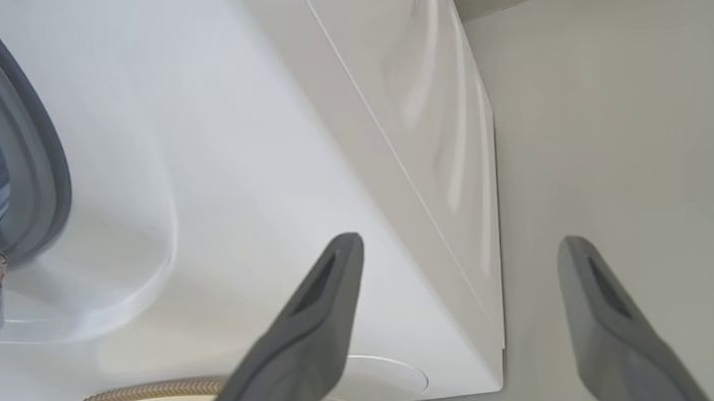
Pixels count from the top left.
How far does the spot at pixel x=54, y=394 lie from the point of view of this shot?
I'd estimate 52.1 cm.
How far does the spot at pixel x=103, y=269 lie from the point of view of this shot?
I'd estimate 37.0 cm.
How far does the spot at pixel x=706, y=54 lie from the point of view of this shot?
I'd estimate 54.7 cm.
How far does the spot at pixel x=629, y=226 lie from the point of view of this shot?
I'd estimate 45.4 cm.
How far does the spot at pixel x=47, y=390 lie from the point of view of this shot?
I'd estimate 51.5 cm.
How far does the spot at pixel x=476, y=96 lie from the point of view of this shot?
I'd estimate 55.6 cm.
